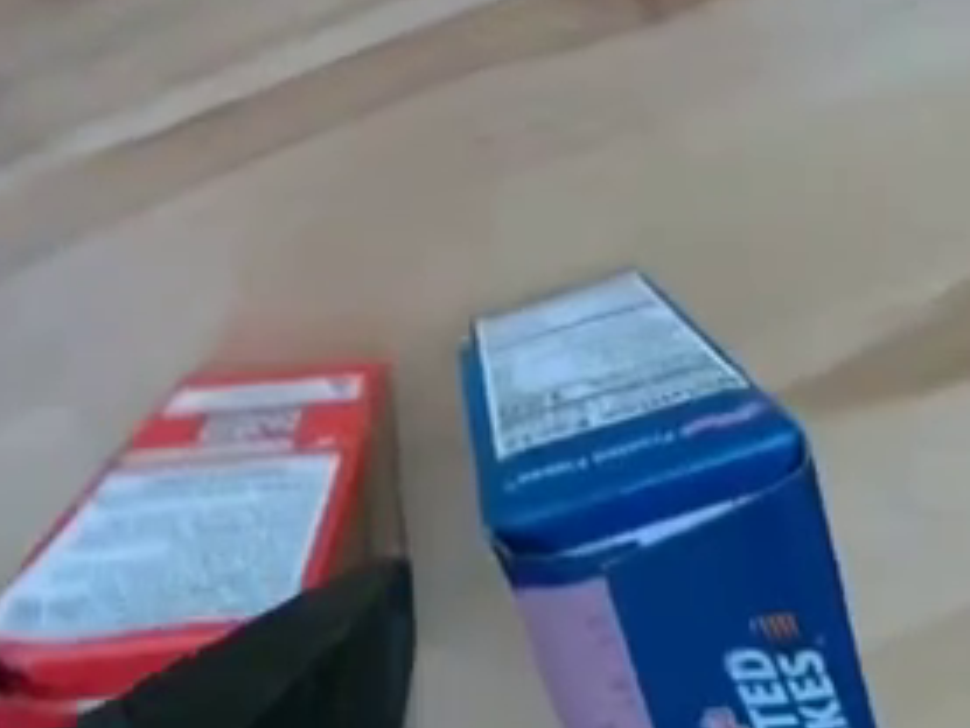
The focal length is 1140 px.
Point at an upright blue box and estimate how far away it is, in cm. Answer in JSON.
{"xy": [656, 600], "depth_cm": 13.7}
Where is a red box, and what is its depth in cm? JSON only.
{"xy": [183, 533], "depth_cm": 16.1}
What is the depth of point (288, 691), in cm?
7.7
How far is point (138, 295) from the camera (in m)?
0.238
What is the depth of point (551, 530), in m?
0.136
